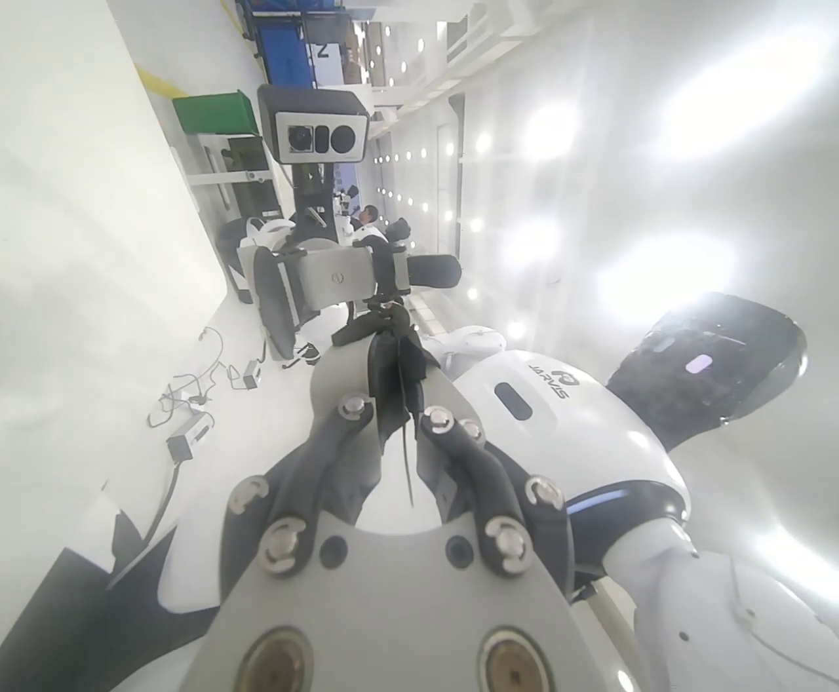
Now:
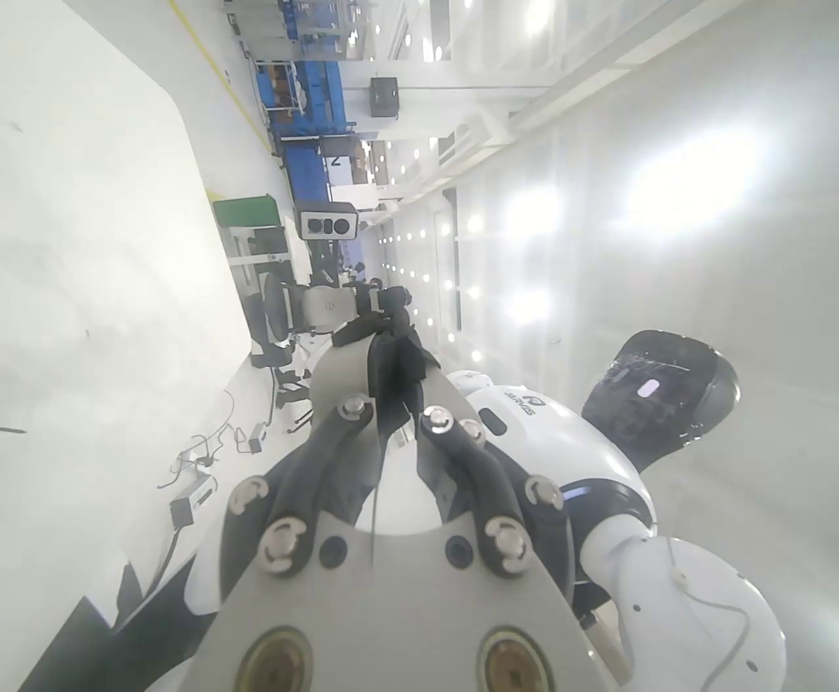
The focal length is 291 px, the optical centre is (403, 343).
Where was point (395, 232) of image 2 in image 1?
[393, 150]
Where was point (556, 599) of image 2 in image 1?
on the gripper
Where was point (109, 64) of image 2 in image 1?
out of view
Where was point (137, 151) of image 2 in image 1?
out of view
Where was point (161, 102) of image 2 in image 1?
out of view
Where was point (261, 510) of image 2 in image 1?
on the gripper
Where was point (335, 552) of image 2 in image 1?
on the gripper
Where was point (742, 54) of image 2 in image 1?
out of view
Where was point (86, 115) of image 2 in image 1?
out of view
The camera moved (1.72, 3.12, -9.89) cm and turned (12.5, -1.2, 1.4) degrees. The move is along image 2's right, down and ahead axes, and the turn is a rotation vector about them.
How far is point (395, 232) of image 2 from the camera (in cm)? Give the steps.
Match in image 1: (393, 150)
Lens distortion: small
Corrected for the turn = (393, 150) rotated by (-12.5, 1.2, -1.4) degrees = (396, 231)
Shift in x = 396 − 395 = 1 px, too small to triangulate
Depth by eye ≈ 756.2 cm
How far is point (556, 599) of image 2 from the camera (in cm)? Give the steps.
Match in image 1: it moves with the camera, so can't triangulate
Depth by eye ≈ 5.8 cm
